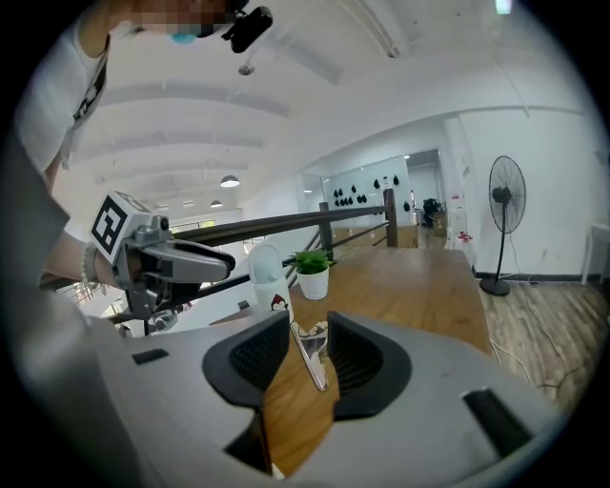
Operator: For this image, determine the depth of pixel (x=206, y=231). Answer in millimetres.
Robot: 466mm
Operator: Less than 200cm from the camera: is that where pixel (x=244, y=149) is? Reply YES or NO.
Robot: NO
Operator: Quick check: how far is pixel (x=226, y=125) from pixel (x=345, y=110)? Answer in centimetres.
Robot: 284.3cm
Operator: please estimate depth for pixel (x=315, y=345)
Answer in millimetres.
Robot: 264mm
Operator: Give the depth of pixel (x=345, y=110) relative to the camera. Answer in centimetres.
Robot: 202.1cm
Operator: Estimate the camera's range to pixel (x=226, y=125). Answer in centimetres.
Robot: 273.1cm
